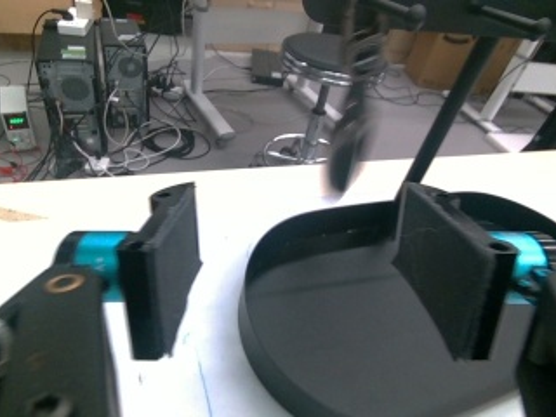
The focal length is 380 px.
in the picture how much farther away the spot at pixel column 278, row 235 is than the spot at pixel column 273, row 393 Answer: 7.0 cm.
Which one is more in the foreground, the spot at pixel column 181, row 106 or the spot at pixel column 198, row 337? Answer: The spot at pixel column 198, row 337.
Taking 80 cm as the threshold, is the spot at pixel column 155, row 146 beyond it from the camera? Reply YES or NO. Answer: YES.
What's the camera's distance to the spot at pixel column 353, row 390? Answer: 22.2 cm.
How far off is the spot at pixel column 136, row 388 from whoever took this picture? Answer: 20.1 cm.
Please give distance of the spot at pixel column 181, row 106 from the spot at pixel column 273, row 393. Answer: 167.6 cm.
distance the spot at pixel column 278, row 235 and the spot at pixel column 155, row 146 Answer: 127.9 cm.
